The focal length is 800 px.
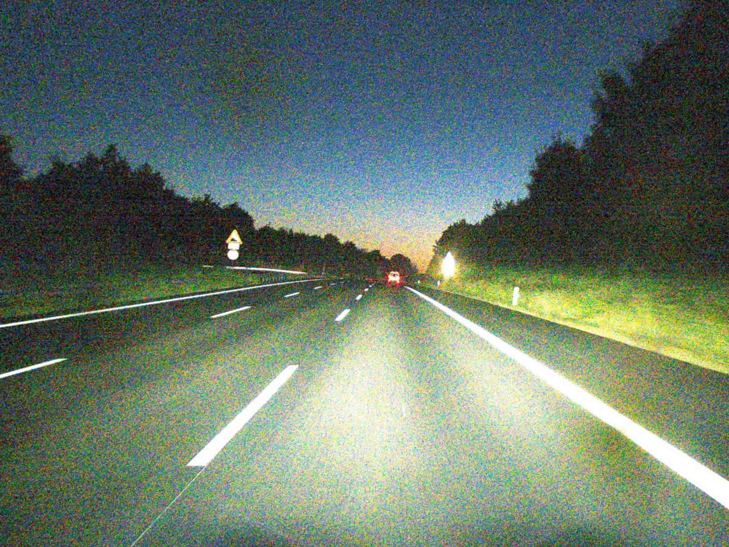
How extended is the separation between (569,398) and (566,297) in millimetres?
21185

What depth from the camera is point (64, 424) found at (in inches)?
312

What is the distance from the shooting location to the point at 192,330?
62.9 feet

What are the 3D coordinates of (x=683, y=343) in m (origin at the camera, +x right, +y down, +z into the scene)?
(6.74, 1.41, 16.66)

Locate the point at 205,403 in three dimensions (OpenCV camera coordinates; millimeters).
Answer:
(-1782, 1388, 9158)

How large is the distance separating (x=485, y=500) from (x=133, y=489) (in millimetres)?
2425

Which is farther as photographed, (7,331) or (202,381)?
(7,331)

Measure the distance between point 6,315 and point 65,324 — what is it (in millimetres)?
3468

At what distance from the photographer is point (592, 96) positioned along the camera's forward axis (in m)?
37.7

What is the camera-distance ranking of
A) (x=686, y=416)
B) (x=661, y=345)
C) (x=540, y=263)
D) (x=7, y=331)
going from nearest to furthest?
1. (x=686, y=416)
2. (x=661, y=345)
3. (x=7, y=331)
4. (x=540, y=263)

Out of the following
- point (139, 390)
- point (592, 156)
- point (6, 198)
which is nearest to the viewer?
point (139, 390)

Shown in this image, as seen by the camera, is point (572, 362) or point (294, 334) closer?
point (572, 362)

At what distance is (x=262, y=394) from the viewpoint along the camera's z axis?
977cm

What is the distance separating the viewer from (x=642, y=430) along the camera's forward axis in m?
7.69

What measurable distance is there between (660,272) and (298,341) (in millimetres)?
15020

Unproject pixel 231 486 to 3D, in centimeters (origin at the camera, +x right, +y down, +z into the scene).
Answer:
(-93, 142, 573)

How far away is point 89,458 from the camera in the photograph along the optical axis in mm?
6553

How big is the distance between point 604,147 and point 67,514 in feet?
117

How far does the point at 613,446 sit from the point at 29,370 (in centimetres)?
855

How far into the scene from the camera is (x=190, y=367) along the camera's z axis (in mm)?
12555

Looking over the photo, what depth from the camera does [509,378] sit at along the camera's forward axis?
11.5 metres

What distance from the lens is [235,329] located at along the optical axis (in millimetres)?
19695

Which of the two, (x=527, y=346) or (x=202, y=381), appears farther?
(x=527, y=346)
